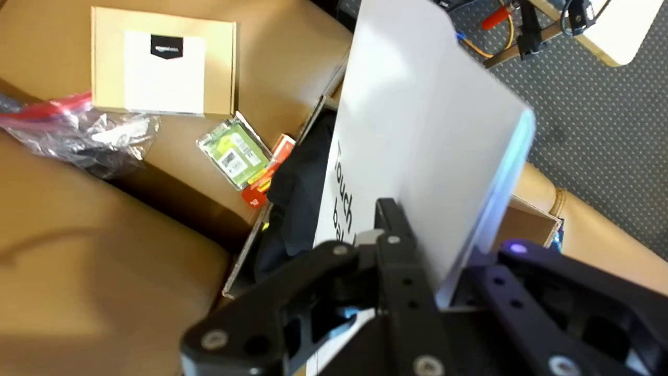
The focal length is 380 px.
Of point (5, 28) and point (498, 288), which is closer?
point (498, 288)

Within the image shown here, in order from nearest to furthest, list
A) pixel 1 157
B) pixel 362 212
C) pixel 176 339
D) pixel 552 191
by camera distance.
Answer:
pixel 362 212 → pixel 176 339 → pixel 1 157 → pixel 552 191

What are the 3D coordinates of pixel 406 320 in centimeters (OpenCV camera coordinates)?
(1.5, 2.8, 8.2)

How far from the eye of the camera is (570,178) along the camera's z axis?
1383mm

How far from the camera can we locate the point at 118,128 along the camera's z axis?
0.692m

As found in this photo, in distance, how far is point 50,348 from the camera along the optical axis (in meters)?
0.373

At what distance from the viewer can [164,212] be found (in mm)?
762

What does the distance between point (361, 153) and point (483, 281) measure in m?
0.105

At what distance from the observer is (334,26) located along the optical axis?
783 mm

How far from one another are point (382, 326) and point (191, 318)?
477 mm

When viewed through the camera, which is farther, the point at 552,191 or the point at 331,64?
the point at 552,191

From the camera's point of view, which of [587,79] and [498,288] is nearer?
[498,288]

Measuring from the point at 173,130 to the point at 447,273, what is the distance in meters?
0.708

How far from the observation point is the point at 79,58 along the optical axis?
0.689 m

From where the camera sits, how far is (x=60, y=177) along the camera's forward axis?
59.5 centimetres

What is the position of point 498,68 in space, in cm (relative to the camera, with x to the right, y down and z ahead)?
(55.5, -41.4, 131.5)

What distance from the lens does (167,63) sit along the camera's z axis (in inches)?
26.48

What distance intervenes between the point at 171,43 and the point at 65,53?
195mm

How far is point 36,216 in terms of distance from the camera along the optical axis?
48.0cm

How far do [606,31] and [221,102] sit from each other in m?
0.637

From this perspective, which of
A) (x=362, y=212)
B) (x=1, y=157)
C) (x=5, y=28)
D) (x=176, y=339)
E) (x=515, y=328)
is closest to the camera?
(x=515, y=328)

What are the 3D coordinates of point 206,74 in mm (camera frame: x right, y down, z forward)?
(-232, -204, 687)

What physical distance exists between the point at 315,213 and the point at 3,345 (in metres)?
0.327
